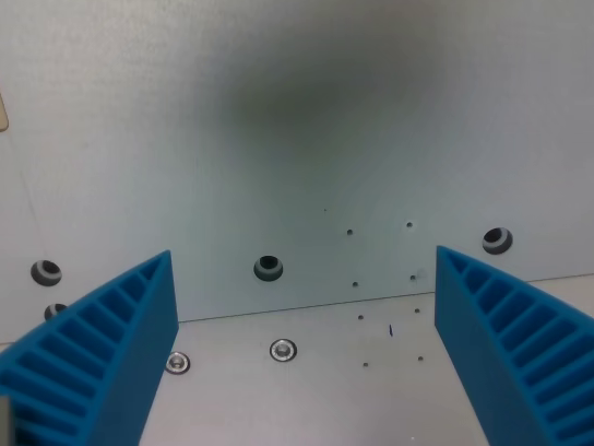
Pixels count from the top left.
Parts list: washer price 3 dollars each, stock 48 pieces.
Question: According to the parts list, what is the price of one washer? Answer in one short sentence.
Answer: One washer costs 3 dollars.

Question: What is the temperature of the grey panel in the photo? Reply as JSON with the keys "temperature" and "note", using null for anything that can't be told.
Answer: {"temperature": null, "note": "The photo can't show how warm or cold the panel is."}

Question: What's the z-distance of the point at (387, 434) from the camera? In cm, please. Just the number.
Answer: 46.6

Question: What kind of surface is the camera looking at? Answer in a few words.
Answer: Flat grey panels with round holes

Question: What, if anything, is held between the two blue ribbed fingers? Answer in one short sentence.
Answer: Nothing is held between the fingers.

